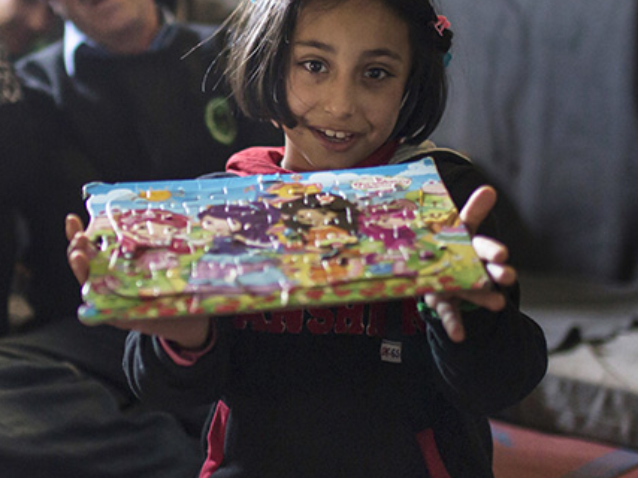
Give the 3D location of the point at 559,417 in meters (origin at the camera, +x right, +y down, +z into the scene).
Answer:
(0.51, 0.38, 2.49)

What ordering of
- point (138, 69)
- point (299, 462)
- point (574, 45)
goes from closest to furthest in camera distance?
point (299, 462) < point (138, 69) < point (574, 45)

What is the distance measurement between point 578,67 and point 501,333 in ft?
6.86

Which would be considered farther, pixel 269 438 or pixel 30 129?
pixel 30 129

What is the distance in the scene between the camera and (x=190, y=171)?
2.08 metres

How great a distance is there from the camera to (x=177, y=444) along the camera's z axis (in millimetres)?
1920

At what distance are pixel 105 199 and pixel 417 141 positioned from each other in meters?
0.39

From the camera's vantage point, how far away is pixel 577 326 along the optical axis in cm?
273

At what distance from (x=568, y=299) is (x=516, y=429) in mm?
587

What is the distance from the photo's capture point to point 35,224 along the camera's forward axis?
7.24ft

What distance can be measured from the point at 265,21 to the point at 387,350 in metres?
0.40

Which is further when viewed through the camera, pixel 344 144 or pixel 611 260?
pixel 611 260

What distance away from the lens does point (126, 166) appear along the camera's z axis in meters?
2.11

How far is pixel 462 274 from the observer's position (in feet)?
3.46

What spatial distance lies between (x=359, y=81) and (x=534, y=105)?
6.59ft

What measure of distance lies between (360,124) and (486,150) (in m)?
2.08

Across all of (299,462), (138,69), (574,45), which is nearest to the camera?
(299,462)

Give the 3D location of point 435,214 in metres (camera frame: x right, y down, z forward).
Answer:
(0.11, -0.03, 1.12)

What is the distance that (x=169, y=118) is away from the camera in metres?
2.10

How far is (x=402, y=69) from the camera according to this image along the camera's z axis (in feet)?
4.12

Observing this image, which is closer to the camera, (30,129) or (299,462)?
(299,462)

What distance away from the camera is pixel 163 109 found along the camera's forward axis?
2113mm

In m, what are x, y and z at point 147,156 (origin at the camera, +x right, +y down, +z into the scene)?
(-0.33, -0.16, 2.11)
